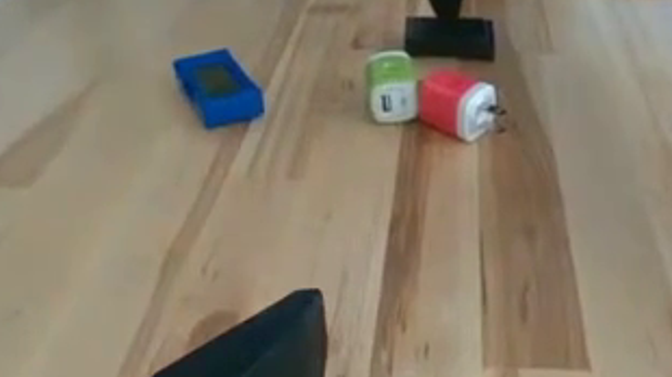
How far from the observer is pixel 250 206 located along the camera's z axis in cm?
35.9

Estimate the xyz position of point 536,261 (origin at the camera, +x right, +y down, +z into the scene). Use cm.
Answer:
(9.3, 3.4, 31.5)

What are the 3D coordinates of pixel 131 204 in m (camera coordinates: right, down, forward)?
(-0.097, 0.008, 0.365)

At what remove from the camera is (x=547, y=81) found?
447mm

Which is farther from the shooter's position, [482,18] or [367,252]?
[482,18]

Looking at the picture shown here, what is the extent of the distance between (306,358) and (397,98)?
0.318 metres

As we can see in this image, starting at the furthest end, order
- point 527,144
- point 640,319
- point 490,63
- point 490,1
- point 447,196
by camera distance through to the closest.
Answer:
point 490,1, point 490,63, point 527,144, point 447,196, point 640,319

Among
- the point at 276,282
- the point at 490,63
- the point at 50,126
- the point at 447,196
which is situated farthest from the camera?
the point at 490,63

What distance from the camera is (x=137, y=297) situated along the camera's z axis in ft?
1.030

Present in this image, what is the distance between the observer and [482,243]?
32.7 cm

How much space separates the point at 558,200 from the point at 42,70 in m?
0.332

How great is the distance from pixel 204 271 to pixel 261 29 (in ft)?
0.804

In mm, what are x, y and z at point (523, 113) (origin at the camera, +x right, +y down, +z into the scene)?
(115, -46, 417)

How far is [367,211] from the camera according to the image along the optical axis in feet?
1.151

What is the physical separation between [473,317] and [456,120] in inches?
5.23

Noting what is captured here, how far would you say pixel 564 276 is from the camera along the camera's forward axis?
0.306m

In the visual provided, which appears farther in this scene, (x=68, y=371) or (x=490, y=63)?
(x=490, y=63)

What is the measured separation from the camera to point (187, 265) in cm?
32.8

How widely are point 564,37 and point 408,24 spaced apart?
11.5 centimetres

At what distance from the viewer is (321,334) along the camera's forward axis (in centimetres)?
10.3

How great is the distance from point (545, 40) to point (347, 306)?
29.0 cm

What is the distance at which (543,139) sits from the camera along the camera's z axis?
0.394 m

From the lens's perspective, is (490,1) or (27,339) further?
(490,1)
